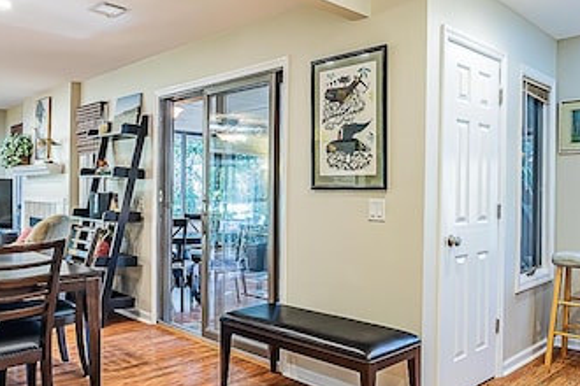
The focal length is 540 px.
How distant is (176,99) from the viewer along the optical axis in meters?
5.01

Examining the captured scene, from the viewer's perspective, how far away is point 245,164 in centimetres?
423

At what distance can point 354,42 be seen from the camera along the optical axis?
10.5ft

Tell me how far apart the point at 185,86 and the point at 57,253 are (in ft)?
7.33

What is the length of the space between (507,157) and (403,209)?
1.07 meters

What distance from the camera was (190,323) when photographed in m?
4.94

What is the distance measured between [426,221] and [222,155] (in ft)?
6.90

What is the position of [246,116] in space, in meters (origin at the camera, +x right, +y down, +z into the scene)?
(-0.30, -0.58, 4.20)

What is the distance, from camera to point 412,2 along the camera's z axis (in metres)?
2.89

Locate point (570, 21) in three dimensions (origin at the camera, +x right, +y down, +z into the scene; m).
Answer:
(2.01, -1.23, 3.64)

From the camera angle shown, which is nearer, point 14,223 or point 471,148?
point 471,148

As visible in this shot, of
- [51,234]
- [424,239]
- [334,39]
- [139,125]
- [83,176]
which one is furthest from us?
[83,176]

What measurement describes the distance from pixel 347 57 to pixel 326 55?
198 millimetres

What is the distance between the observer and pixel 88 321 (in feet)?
10.7

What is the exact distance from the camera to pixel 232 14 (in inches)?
152

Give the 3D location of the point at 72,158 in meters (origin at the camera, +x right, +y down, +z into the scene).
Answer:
(-2.38, -0.39, 6.55)

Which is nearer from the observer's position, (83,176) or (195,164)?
(195,164)

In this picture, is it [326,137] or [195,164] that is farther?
[195,164]

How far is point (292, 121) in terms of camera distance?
3.65 metres

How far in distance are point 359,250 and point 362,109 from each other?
0.83 metres

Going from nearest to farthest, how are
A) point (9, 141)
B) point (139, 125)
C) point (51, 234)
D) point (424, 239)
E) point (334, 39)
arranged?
point (424, 239) < point (334, 39) < point (51, 234) < point (139, 125) < point (9, 141)

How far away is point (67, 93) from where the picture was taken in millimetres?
6611

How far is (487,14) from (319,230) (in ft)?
5.66
